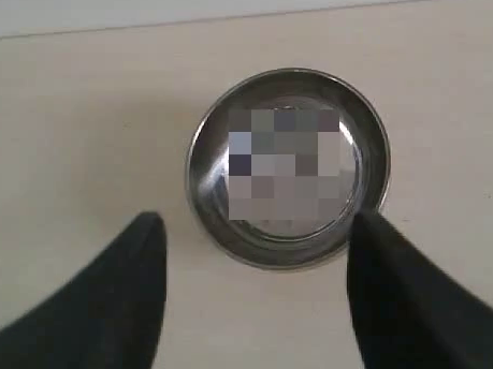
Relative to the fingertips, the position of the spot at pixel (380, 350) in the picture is lower.
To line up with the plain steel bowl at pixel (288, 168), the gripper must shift right.
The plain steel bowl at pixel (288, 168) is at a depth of 0.41 m.
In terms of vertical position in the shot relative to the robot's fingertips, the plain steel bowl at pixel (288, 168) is further up.
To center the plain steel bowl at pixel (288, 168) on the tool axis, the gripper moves 0.03 m right and 0.11 m down.
